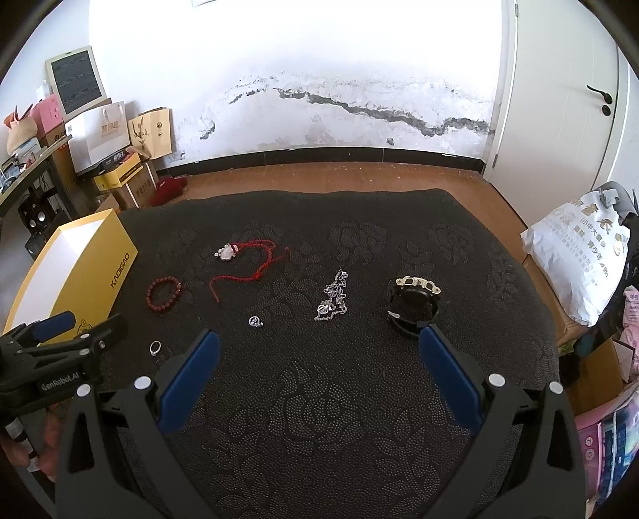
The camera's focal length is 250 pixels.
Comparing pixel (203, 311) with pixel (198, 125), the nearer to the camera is pixel (203, 311).
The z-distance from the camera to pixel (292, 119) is 1.3 m.
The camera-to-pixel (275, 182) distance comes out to 1.4 m.
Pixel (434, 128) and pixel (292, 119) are 0.9 m apart.
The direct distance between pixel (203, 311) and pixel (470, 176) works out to 1.8 m.
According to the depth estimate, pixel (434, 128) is 1.3 m from the camera.
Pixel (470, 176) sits 1.5 m from the camera.
